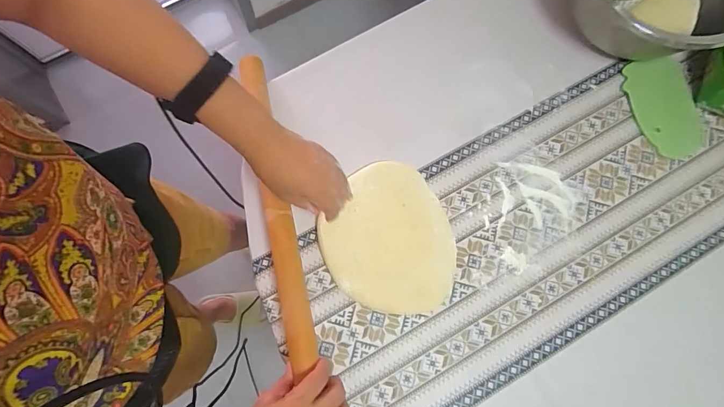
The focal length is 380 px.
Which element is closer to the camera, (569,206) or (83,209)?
(83,209)

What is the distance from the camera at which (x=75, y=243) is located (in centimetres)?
23.3

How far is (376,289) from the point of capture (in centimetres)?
50.4

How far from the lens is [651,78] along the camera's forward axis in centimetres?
59.1

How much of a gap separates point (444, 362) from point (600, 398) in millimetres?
347

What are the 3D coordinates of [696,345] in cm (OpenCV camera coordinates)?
(52.5, 22.2, 62.9)

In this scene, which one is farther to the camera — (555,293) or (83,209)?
(555,293)

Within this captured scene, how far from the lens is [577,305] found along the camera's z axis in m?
0.524

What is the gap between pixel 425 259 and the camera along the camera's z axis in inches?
20.05

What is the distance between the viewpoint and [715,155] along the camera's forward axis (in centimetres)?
58.0

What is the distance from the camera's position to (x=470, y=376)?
1.636 ft

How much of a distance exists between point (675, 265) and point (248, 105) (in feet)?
1.947

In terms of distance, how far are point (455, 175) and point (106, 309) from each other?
1.434ft

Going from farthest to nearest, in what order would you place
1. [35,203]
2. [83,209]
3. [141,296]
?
1. [141,296]
2. [83,209]
3. [35,203]

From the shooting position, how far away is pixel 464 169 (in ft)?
1.801

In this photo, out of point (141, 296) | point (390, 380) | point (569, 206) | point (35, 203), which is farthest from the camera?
point (569, 206)

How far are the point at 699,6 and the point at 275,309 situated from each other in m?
0.713

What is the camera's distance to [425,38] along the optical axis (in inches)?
22.98

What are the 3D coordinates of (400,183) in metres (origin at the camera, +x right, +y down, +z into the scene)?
(0.053, -0.028, 0.527)

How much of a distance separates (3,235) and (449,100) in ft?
1.778

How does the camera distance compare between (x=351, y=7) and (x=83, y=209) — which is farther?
(x=351, y=7)

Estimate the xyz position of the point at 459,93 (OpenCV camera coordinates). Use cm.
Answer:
(14.9, -16.9, 58.9)

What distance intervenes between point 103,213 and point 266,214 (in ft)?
0.709
